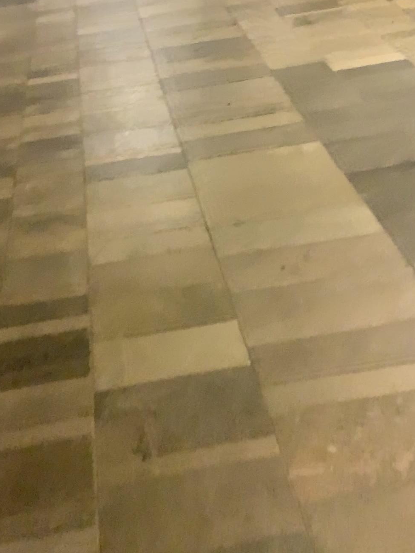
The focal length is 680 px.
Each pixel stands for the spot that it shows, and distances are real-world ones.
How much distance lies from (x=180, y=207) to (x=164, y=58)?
169 centimetres

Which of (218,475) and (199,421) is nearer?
(218,475)

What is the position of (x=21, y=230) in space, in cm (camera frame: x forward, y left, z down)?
(261, 72, -18)

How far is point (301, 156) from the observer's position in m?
2.90

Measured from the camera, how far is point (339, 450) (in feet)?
5.57

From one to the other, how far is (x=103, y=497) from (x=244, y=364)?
1.79 feet

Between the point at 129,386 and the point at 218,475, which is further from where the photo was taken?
the point at 129,386

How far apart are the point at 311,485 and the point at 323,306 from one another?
2.13 ft

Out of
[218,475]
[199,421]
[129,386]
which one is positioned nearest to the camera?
[218,475]

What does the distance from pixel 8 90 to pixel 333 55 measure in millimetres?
1853

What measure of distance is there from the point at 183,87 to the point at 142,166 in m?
0.87

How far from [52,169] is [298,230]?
1176 mm

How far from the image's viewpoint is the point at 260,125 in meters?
3.18

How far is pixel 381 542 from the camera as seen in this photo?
1500mm

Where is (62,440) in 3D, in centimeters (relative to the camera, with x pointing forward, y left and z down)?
(178, 38, 43)

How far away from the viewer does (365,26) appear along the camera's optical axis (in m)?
4.13

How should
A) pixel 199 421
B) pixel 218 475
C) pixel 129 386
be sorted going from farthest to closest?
pixel 129 386
pixel 199 421
pixel 218 475

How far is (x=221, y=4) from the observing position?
4.79 m

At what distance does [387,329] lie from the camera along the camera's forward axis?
2022 mm

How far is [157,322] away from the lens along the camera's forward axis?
2.12 meters

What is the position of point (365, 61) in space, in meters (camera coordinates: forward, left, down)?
(3.68, -0.85, -1.16)

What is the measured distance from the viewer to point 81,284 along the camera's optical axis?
7.56 ft
